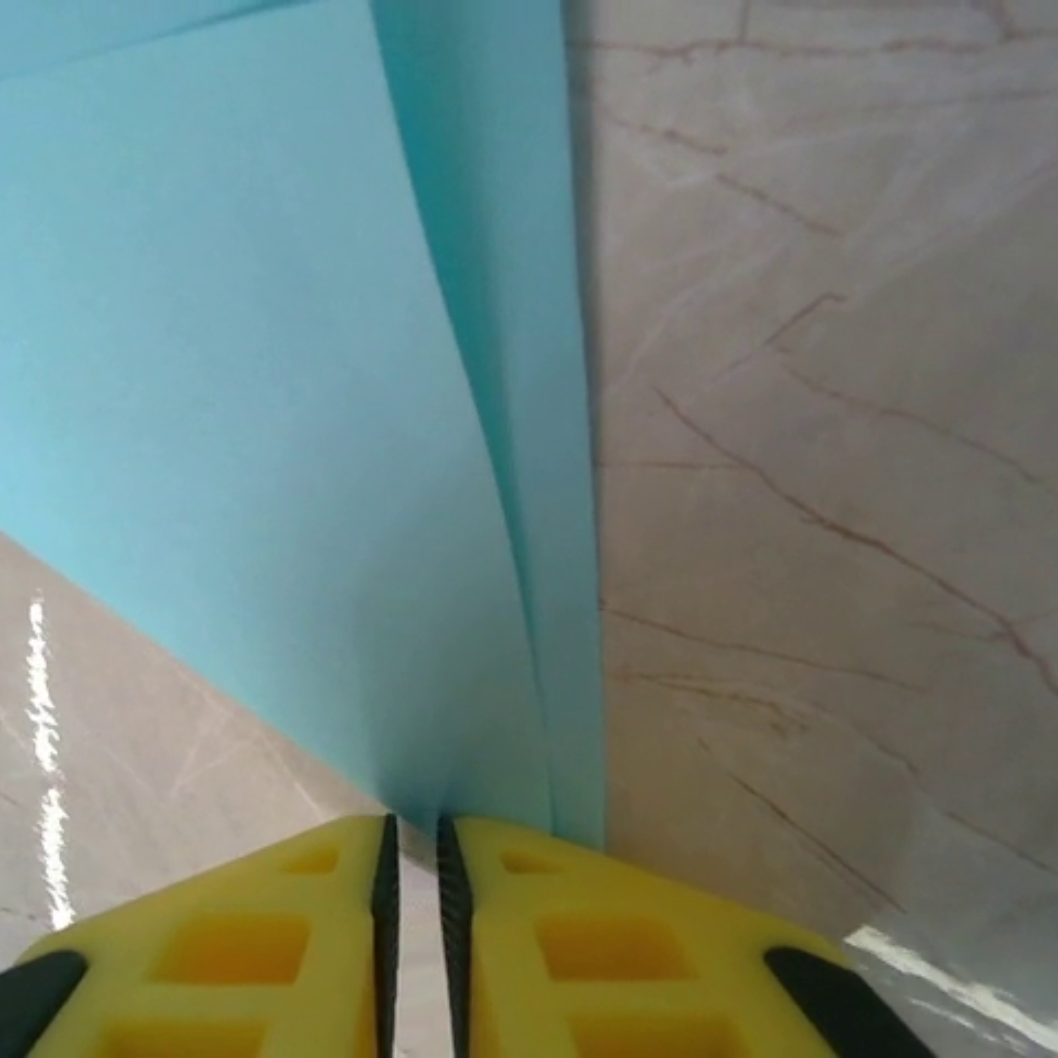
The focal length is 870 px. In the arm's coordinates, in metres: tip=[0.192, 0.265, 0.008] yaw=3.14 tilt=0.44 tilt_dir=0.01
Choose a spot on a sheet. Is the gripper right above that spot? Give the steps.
Sheet: pixel (155, 329)
Going straight down, the gripper lands at: (424, 854)
Gap right in the picture: about -0.022 m
Gap up in the picture: about 0.055 m
Picture right, in the arm's axes = (cos(yaw), sin(yaw)) = (cos(3.14), sin(3.14)) = (-1.000, 0.002)
Picture up, in the arm's axes = (-sin(yaw), cos(yaw)) = (-0.002, -1.000)
Move = gap right * picture right + gap up * picture up = -0.022 * (-1.000, 0.002) + 0.055 * (-0.002, -1.000) = (0.022, -0.055) m
Target = tip + move = (0.192, 0.265) + (0.022, -0.055) = (0.214, 0.210) m
Distance to move = sqrt(0.022^2 + (-0.055)^2) = 0.059 m
Lined up (within 0.02 m)? 0.059 >= 0.02, so no
